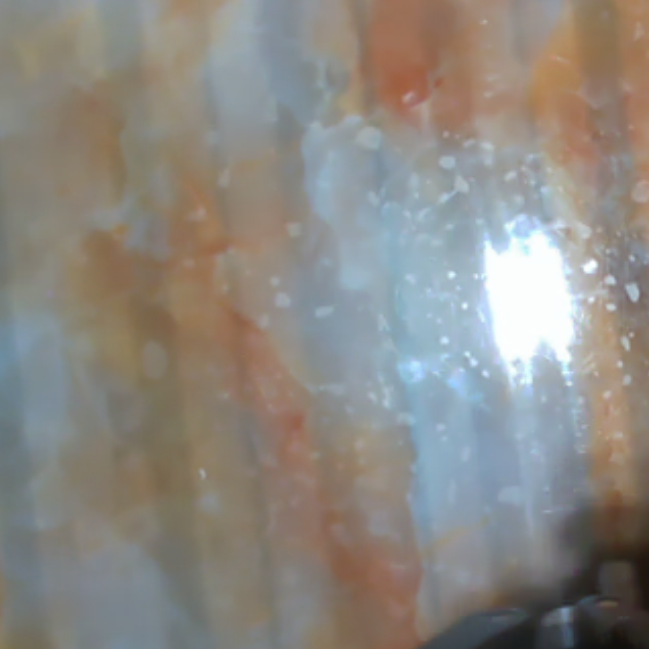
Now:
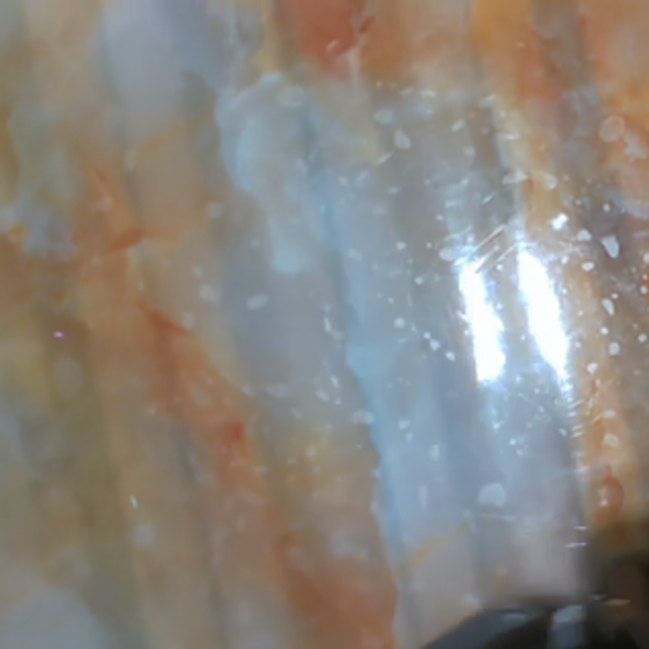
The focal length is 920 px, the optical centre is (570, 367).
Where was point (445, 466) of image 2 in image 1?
[473, 467]
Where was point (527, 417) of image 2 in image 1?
[547, 432]
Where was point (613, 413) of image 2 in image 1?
[621, 435]
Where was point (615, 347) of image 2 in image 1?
[628, 379]
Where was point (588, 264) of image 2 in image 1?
[612, 305]
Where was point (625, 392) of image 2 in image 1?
[633, 419]
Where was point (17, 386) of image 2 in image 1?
[110, 365]
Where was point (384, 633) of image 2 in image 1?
[409, 604]
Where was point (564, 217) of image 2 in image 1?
[594, 263]
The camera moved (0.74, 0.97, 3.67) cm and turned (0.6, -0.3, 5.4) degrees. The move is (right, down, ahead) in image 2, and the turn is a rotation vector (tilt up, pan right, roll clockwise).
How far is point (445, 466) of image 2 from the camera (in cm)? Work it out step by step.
Same point in image 1: (473, 467)
Lens distortion: small
With the camera's turn undone = (473, 467) rotated by (-0.6, 0.3, -5.4) degrees = (488, 485)
Disparity in x = 488 - 445 = 43 px
Pixels from centre = 488 - 570 = -82 px
Depth = (focal length × move right - pixels from centre × move ahead) / disparity = (920 × 0.74 - (-82) × 3.67) / 43 = (680.8 - (-300.94)) / 43 = 981.74 / 43 = 22.8 cm
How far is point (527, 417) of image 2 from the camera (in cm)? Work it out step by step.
Same point in image 1: (547, 432)
Lens distortion: small
With the camera's turn undone = (547, 432) rotated by (-0.6, 0.3, -5.4) degrees = (558, 443)
Disparity in x = 558 - 527 = 31 px
Pixels from centre = 558 - 570 = -12 px
Depth = (focal length × move right - pixels from centre × move ahead) / disparity = (920 × 0.74 - (-12) × 3.67) / 31 = (680.8 - (-44.04)) / 31 = 724.84 / 31 = 23.4 cm
